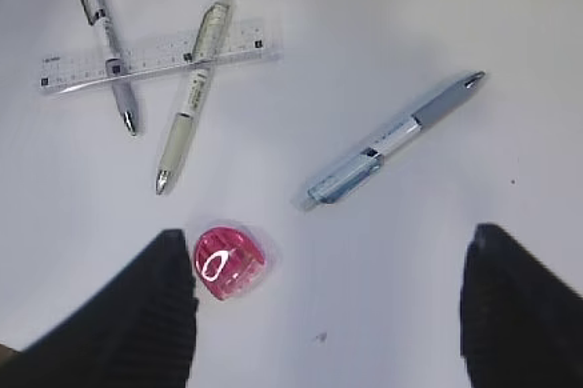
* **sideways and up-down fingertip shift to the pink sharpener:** 5cm left, then 18cm down
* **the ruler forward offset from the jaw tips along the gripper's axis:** 33cm
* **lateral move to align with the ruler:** 11cm left
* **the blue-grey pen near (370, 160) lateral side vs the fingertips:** Right
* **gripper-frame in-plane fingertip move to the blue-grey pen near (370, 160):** 3cm right, then 13cm down
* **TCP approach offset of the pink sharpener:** 23cm
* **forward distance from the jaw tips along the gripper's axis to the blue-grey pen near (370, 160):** 26cm
